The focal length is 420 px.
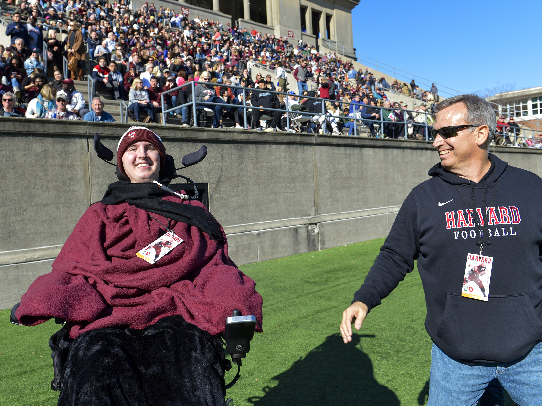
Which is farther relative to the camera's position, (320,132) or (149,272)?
(320,132)

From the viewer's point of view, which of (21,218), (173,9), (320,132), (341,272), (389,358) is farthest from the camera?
(173,9)

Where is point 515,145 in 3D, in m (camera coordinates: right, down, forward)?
(11.30, -2.68, 19.41)

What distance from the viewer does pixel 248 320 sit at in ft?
6.31

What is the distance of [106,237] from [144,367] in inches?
32.3

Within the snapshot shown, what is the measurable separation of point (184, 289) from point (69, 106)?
24.6 ft

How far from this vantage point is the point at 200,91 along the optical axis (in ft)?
30.5

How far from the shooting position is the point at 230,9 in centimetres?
4141

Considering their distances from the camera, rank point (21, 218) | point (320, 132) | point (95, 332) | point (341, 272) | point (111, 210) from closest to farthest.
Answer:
point (95, 332)
point (111, 210)
point (21, 218)
point (341, 272)
point (320, 132)

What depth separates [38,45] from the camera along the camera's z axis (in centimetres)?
1093

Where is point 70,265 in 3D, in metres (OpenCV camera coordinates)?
(-1.07, 0.34, 2.21)

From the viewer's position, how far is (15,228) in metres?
5.82

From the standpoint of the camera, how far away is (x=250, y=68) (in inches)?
811

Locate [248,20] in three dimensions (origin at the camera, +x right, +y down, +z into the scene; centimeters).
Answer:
(-177, -1437, 3276)

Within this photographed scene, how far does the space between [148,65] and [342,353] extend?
33.7 ft

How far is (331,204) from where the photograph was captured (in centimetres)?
1014

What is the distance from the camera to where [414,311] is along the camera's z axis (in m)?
5.13

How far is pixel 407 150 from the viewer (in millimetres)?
12424

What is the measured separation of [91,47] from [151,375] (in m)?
13.3

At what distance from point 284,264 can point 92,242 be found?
615 cm

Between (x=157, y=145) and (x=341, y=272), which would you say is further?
(x=341, y=272)

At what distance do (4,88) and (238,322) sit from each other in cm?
798

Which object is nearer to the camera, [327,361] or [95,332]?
[95,332]
